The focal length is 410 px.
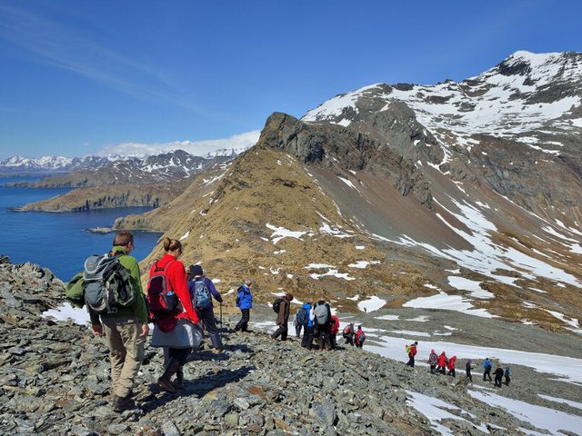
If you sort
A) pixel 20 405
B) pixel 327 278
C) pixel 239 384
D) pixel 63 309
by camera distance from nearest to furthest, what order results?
pixel 20 405 → pixel 239 384 → pixel 63 309 → pixel 327 278

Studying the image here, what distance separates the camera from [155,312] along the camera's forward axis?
8886 millimetres

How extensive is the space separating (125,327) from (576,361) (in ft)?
157

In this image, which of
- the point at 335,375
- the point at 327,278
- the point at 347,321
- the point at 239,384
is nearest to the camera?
the point at 239,384

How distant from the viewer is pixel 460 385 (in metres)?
23.7

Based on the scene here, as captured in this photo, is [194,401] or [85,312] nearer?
[194,401]

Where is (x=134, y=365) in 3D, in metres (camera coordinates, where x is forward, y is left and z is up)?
(8.16, 3.10, -2.92)

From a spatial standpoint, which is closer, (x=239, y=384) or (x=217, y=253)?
(x=239, y=384)

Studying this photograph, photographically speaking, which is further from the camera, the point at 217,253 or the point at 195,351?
the point at 217,253

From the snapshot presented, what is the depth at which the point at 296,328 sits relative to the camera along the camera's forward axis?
25.7 m

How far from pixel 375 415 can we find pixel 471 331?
38.3m

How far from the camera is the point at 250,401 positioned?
30.6 ft

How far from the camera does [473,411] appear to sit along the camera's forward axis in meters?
17.4

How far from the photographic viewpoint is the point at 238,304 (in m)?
19.3

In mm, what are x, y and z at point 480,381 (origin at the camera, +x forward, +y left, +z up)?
(29053, -13320, -11556)

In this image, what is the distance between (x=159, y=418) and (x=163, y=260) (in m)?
3.25

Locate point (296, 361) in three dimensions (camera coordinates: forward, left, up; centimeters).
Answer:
(1497, -18, -520)

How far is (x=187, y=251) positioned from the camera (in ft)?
223

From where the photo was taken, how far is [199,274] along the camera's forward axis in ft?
47.4

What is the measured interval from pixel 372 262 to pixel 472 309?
16.3 meters

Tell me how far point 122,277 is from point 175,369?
2.80 m

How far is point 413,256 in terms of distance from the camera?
73895 mm

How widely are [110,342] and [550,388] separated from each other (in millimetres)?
33475
